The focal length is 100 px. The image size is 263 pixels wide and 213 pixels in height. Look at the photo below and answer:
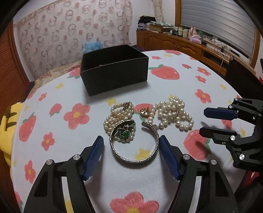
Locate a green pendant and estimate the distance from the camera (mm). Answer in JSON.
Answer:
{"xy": [125, 133], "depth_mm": 127}

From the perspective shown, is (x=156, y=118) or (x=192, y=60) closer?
(x=156, y=118)

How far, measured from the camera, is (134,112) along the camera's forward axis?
0.527ft

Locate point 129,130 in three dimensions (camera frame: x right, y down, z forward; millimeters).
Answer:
(-3, 25, 134)

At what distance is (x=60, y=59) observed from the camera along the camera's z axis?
1406mm

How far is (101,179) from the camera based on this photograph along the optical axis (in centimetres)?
9.8

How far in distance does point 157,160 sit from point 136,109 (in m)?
0.086

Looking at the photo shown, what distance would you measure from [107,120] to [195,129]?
14.0cm

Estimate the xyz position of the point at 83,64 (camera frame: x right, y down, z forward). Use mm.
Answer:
(-106, -105, 189)

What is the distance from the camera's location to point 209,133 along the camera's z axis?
0.100m

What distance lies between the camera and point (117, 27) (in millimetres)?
1486

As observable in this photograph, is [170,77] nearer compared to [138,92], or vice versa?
[138,92]

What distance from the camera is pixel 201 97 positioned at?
0.180 metres

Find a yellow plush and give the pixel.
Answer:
(6, 118)

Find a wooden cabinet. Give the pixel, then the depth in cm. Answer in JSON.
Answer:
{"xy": [172, 44], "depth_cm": 117.8}

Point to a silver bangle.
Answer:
[131,161]

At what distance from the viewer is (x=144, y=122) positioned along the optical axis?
138mm

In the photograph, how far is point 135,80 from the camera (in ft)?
0.665

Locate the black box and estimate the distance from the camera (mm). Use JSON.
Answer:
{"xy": [115, 68], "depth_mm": 165}

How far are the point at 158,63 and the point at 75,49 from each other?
6.418 feet

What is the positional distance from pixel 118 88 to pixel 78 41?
6.542ft

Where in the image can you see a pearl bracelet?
(118,114)

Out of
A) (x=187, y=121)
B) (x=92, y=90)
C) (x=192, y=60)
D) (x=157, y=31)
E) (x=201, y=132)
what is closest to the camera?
(x=201, y=132)
